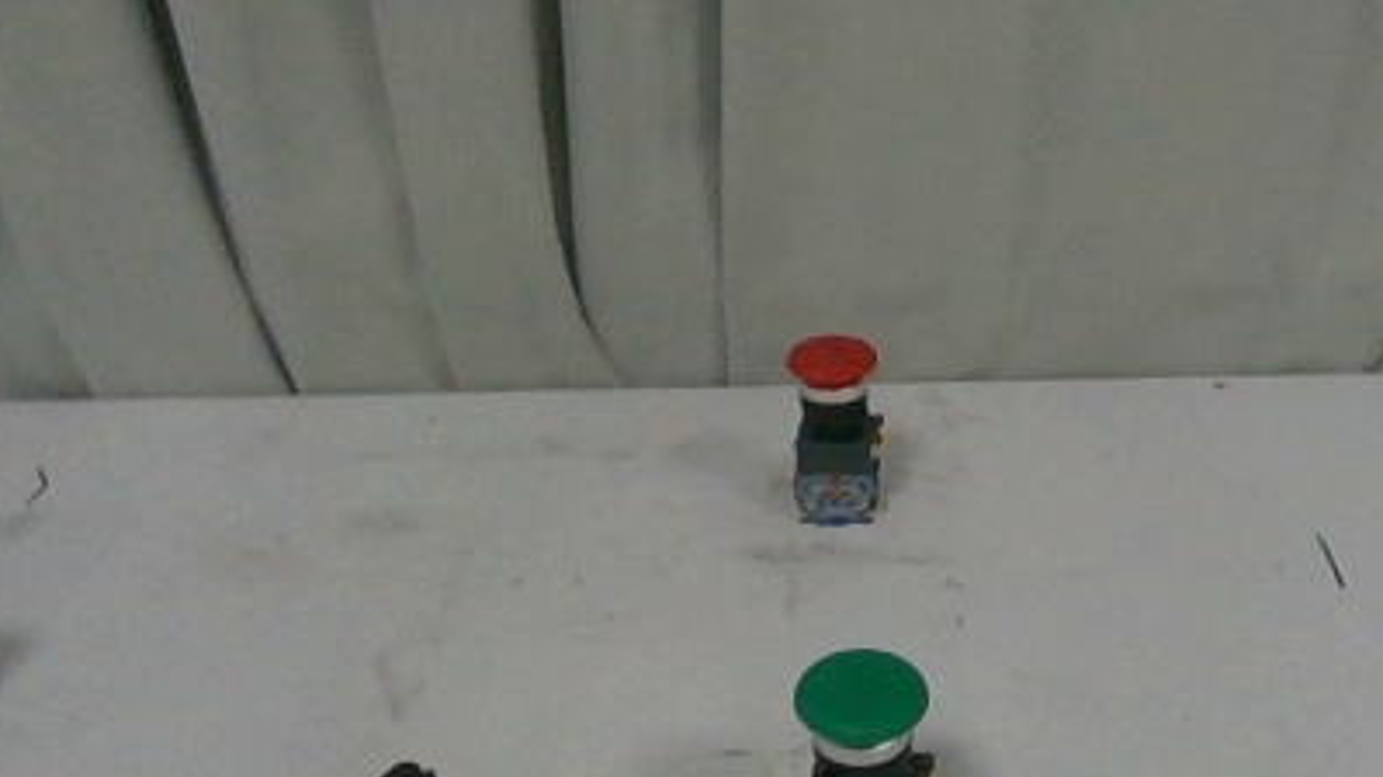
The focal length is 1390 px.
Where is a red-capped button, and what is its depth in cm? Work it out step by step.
Position in the image: (830, 359)
Edges: (788, 362), (875, 362)
Size in pixels = 875 - 788 = 87 px
Actual size ≈ 3.6 cm
Depth = focal length × actual size / size in pixels = 1390 × 3.6 / 87 = 57.5 cm
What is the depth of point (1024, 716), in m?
0.497
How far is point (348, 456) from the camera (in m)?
0.677
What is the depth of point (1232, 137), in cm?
62.4
